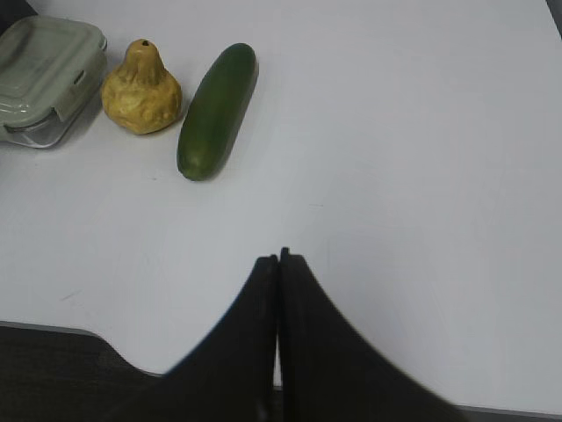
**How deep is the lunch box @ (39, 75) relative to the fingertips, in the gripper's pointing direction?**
Roughly 0.316 metres

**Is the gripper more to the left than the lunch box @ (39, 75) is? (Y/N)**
N

